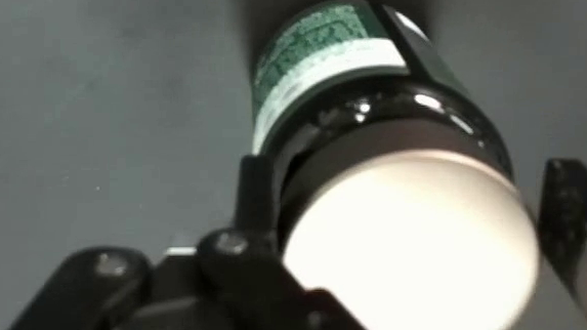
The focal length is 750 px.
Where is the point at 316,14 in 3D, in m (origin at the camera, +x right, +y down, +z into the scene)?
(0.007, -0.047, 0.233)

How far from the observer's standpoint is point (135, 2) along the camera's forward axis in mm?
243

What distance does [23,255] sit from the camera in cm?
28.4

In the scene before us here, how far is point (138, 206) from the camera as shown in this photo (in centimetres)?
27.8

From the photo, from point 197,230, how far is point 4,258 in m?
0.074

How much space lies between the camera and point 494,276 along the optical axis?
0.521 feet

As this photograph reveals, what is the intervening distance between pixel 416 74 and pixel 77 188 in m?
0.144

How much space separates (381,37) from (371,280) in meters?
0.078

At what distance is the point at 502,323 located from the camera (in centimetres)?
16.4

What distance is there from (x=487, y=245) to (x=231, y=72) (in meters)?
0.127

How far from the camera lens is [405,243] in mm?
155

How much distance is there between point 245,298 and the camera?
106 millimetres

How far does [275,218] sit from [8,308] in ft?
0.650

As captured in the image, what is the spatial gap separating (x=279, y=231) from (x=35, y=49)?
0.135m

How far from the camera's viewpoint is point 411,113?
0.166 meters

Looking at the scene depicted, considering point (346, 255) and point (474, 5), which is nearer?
point (346, 255)

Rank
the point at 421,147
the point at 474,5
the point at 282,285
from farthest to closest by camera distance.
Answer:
the point at 474,5, the point at 421,147, the point at 282,285

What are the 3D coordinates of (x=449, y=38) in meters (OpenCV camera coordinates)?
(0.053, -0.043, 0.256)

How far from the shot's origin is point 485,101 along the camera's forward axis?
26.8cm

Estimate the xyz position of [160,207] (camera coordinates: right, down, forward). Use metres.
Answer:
(-0.049, 0.016, 0.278)

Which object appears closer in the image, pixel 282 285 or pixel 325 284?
pixel 282 285

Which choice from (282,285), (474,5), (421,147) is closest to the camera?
(282,285)
